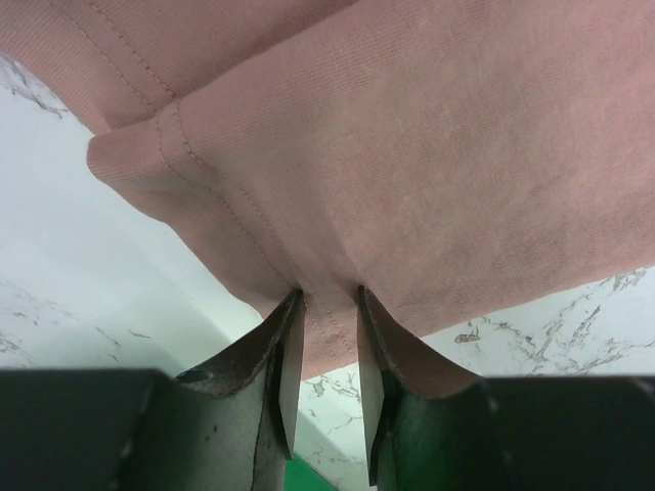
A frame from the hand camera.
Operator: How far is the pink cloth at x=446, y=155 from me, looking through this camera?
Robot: 115mm.
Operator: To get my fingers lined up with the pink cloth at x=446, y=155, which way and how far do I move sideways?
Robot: 34mm right.
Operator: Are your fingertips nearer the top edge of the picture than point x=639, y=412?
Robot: Yes.
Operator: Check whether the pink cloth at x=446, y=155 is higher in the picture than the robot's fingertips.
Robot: Yes.
